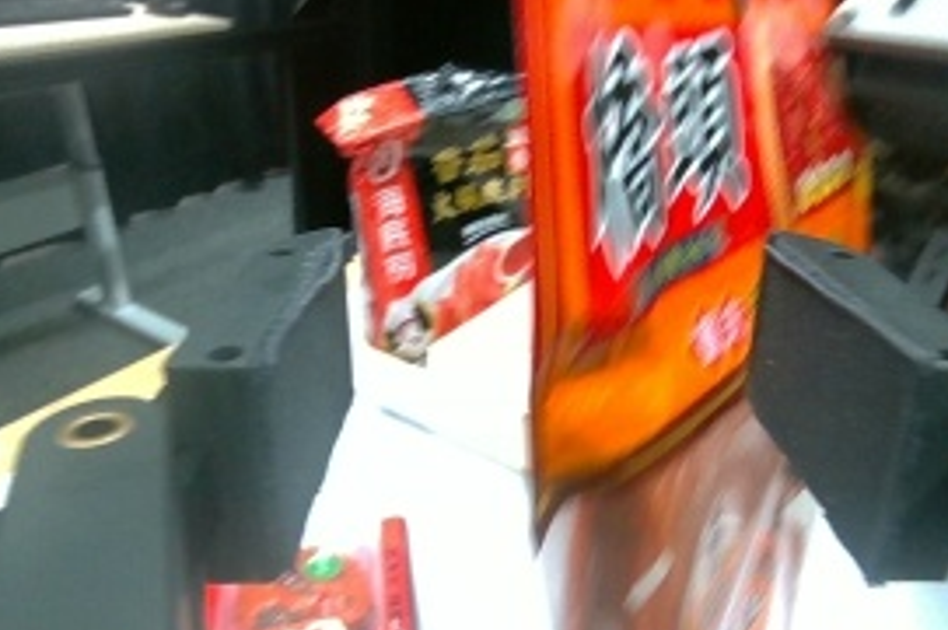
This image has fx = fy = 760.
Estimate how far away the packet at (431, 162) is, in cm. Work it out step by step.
Real span ≈ 15.5 cm
Endpoints: (413, 78), (467, 320)
Apparent span = √((467 − 413)² + (320 − 78)²) = 248 px
Distance = focal length × real span / apparent span = 760 × 15.5 / 248 = 47.5 cm
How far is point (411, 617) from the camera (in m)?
0.344
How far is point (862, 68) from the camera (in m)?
0.229
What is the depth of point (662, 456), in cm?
13.6
